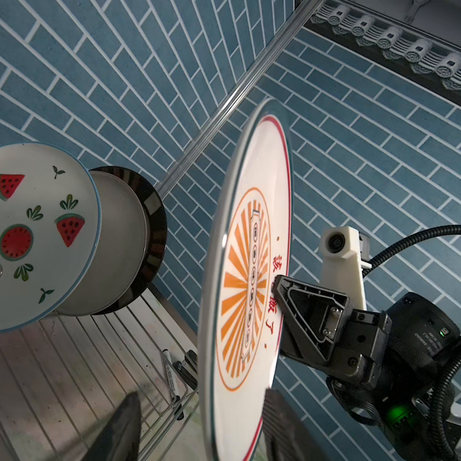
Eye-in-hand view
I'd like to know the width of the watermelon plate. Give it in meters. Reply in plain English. I'd put it at 0.038 m.
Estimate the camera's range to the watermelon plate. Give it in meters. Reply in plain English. It's roughly 0.293 m from the lens.
